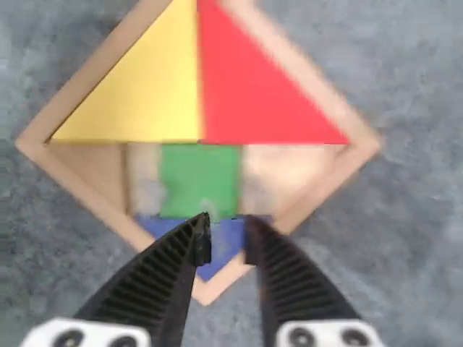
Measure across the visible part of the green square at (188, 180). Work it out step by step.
Real span ≈ 3.6 cm
Endpoints: (161, 180), (238, 181)
Apparent span = √((238 − 161)² + (181 − 180)²) = 77 px
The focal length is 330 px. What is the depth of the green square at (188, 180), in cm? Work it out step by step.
Depth = focal length × real span ÷ apparent span = 330 × 3.6 ÷ 77 = 15.4 cm
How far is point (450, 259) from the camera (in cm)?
17.5
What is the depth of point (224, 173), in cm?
15.6
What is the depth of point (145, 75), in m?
0.15
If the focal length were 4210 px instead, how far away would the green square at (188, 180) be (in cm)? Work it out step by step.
Depth = focal length × real span ÷ apparent span = 4210 × 3.6 ÷ 77 = 196.8 cm
